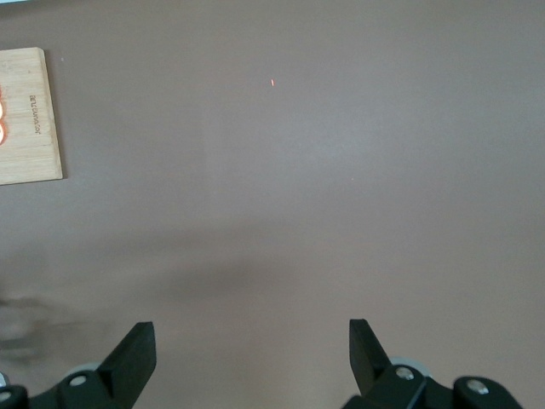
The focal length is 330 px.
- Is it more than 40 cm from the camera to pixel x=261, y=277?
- yes
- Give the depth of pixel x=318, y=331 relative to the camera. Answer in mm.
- 647 mm from the camera.
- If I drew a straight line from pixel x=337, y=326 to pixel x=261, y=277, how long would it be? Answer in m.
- About 0.180 m, straight-line.
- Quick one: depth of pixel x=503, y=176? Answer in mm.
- 612 mm from the camera.
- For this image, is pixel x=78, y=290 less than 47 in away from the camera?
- yes
